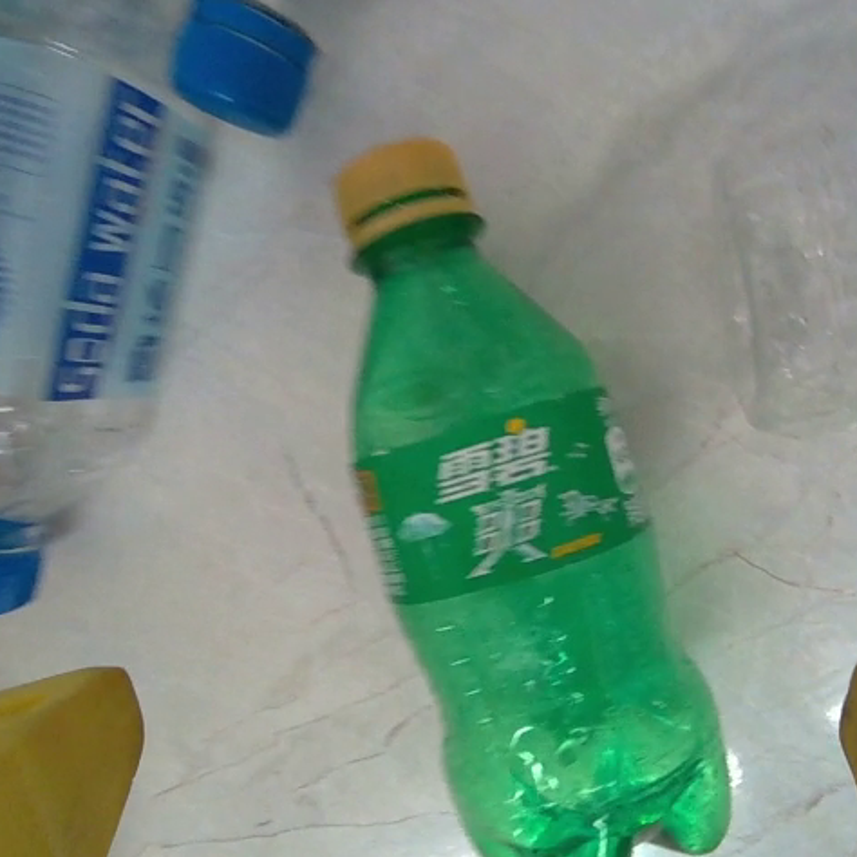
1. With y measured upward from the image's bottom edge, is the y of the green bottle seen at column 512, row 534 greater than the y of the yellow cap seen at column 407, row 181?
no
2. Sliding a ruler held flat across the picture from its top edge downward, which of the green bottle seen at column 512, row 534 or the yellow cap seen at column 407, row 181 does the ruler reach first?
the yellow cap
